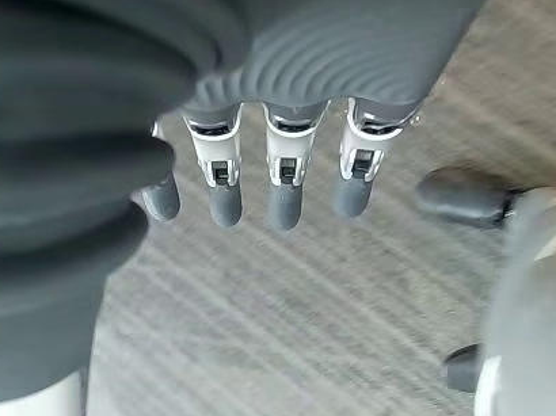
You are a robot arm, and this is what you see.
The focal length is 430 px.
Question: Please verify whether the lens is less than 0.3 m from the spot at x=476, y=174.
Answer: no

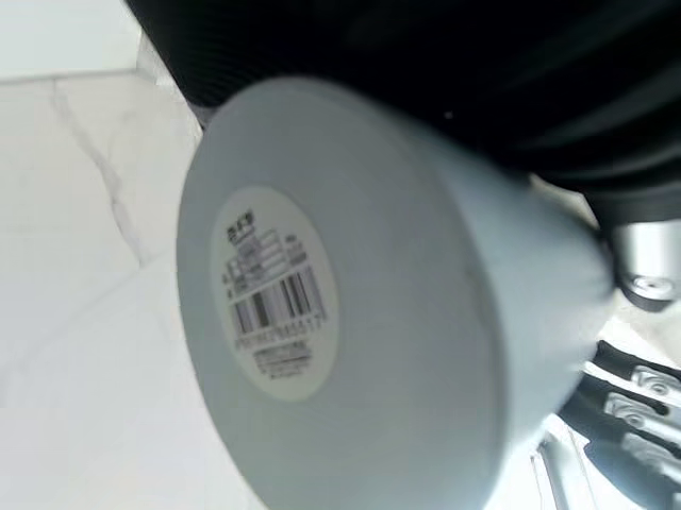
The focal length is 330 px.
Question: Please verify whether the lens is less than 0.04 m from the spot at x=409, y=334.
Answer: no

